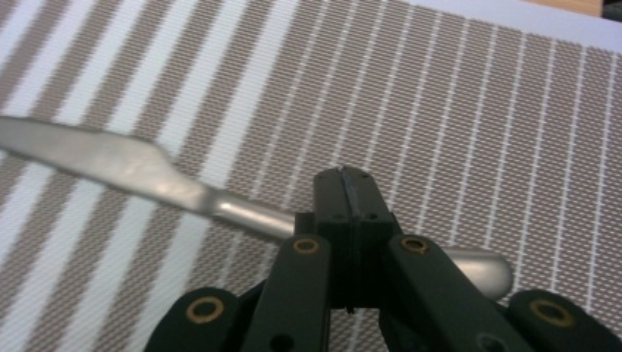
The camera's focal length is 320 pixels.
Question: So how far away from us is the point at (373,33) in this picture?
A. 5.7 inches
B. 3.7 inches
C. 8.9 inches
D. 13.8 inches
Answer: A

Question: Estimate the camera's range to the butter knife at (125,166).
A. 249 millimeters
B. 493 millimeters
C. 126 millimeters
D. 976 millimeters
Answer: C

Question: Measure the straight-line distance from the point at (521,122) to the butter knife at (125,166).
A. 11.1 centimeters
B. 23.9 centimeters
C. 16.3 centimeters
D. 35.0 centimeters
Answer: C

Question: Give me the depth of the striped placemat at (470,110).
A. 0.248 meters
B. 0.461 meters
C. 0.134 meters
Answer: C

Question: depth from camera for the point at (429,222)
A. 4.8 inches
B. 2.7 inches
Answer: A

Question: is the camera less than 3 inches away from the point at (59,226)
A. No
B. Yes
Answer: A

